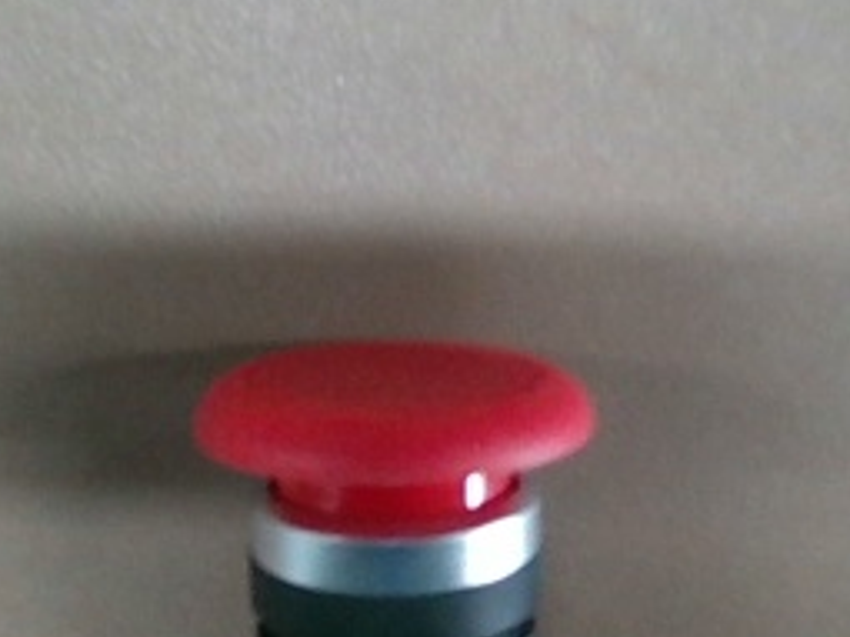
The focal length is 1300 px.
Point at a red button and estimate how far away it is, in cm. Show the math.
Pixel: (378, 438)
Edge pixels: (198, 438), (588, 438)
Span in pixels = 588 − 198 = 390 px
Actual span ≈ 3.8 cm
Distance = focal length × actual span ÷ span in pixels = 1300 × 3.8 ÷ 390 = 12.7 cm
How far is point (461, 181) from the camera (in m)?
0.142
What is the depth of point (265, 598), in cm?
12.7
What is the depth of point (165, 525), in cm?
14.7
